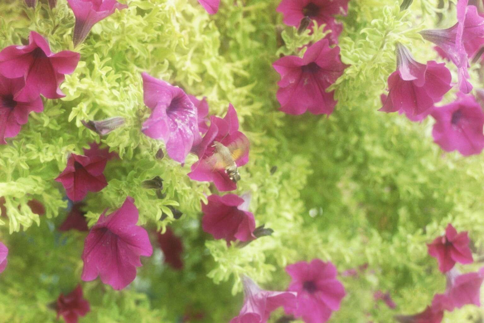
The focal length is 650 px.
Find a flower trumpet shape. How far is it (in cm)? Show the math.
Position in the image: (115, 247)
Edge pixels: (103, 282), (134, 200)
Apparent size = √((134 − 103)² + (282 − 200)²) = 88 px
Physical size ≈ 6.0 cm
Distance from the camera = focal length × physical size ÷ apparent size = 650 × 6.0 ÷ 88 = 44.3 cm
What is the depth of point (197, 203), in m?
0.48
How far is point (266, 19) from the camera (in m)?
0.56
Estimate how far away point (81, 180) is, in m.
0.46
